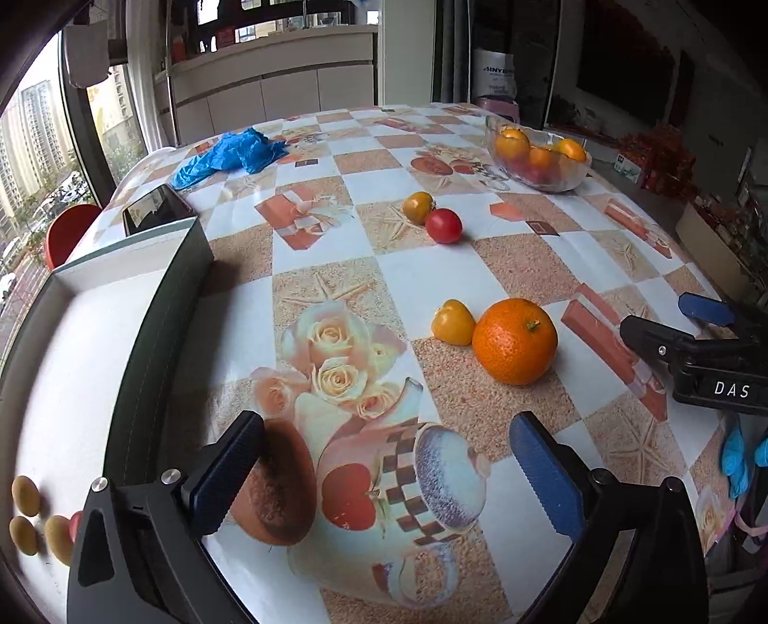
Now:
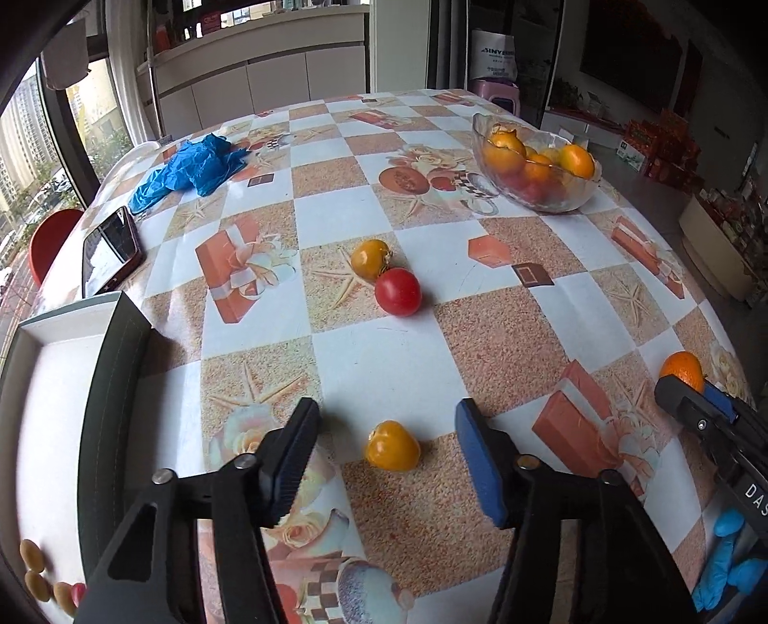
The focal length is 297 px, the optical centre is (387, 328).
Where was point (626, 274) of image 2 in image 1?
[618, 236]
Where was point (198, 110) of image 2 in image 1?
[213, 121]
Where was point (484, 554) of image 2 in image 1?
[544, 417]
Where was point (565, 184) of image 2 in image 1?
[561, 165]
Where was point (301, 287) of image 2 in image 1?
[361, 227]
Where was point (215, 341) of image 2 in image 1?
[285, 261]
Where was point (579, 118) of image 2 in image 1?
[577, 133]
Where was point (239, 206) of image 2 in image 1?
[291, 178]
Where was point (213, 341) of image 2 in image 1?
[283, 262]
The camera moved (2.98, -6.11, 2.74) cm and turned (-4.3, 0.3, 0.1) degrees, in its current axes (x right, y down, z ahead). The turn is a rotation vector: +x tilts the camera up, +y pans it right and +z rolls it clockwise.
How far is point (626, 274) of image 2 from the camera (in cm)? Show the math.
Same point in image 1: (618, 236)
Lens distortion: too large to triangulate
Depth ~ 17.9 cm
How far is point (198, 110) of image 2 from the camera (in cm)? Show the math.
Same point in image 1: (213, 121)
Lens distortion: too large to triangulate
Depth ~ 93.4 cm
